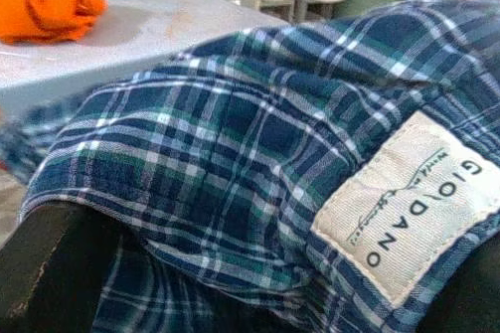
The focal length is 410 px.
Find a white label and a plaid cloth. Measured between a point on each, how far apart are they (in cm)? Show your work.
White label: at (425, 188), depth ≈ 7.1 cm
Plaid cloth: at (216, 151), depth ≈ 9.2 cm
Offset across the image ≈ 3.8 cm
Depth offset = 9.2 − 7.1 = 2.1 cm
Total distance = √(offset across the image² + depth offset²) = √(3.8² + 2.1²) = 4.3 cm
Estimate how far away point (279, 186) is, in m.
0.088
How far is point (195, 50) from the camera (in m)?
0.107
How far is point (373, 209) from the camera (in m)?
0.073
